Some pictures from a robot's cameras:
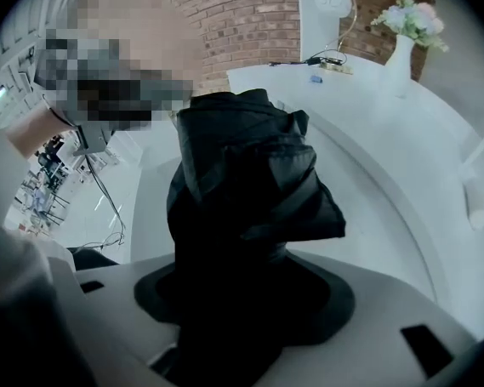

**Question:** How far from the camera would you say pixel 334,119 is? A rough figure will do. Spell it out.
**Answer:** five inches

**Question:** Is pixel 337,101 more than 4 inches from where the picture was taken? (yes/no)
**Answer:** yes

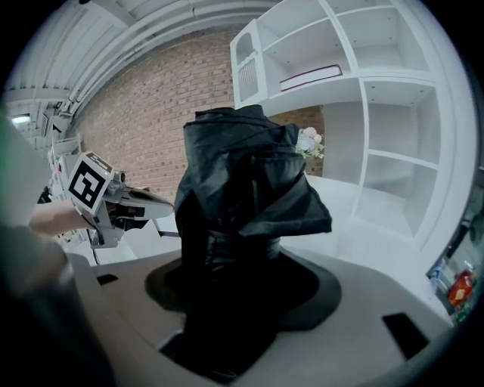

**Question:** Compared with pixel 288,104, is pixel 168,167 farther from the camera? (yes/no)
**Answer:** yes

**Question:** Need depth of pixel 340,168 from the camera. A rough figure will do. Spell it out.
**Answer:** thirty inches

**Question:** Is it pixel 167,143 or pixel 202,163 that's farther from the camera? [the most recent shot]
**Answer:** pixel 167,143

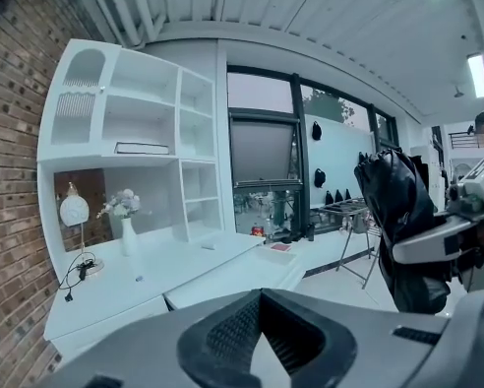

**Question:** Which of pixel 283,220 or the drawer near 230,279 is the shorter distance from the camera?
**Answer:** the drawer near 230,279

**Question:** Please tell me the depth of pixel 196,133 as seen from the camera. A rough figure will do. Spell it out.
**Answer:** forty-five inches

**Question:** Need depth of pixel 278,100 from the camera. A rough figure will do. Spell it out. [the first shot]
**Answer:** seven inches

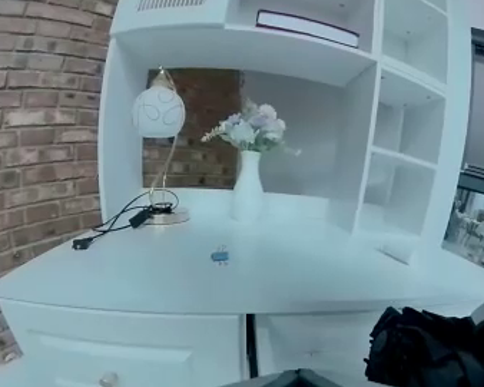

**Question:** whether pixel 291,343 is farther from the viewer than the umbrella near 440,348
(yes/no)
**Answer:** yes

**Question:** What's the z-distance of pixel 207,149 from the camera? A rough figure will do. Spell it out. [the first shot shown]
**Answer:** three inches

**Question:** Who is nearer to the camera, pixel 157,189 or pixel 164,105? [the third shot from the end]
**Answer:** pixel 164,105

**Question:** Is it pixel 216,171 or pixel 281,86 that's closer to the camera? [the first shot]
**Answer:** pixel 216,171

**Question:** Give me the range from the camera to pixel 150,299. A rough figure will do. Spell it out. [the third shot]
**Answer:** fourteen inches

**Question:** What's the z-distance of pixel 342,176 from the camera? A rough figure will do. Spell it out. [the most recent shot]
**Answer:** twenty-seven inches

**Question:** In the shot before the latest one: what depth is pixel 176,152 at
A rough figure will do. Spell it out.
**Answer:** thirty-three inches

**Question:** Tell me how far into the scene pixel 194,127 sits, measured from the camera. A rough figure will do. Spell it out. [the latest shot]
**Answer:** forty-three inches

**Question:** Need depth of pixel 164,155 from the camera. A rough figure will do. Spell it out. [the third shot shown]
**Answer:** thirty-one inches

